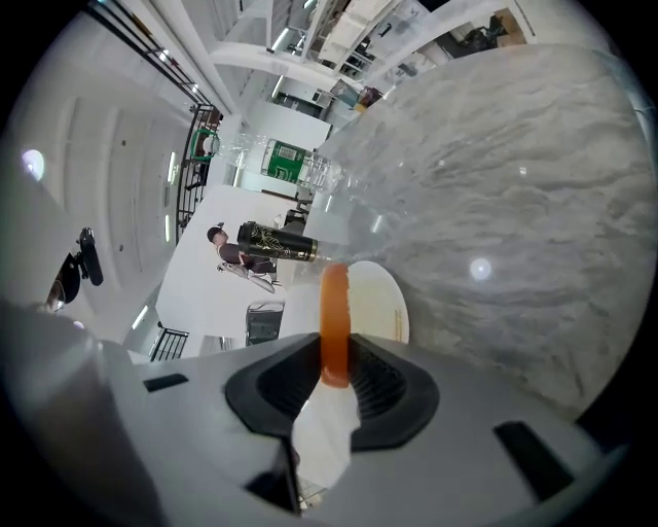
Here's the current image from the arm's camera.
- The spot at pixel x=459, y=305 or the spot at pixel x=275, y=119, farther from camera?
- the spot at pixel x=275, y=119
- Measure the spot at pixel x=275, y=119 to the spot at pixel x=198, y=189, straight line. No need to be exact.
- around 2979 mm
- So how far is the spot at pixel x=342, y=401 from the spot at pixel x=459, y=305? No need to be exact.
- around 208 mm
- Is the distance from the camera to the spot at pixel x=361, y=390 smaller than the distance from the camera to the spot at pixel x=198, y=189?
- yes
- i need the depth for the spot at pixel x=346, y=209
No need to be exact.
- around 278 mm
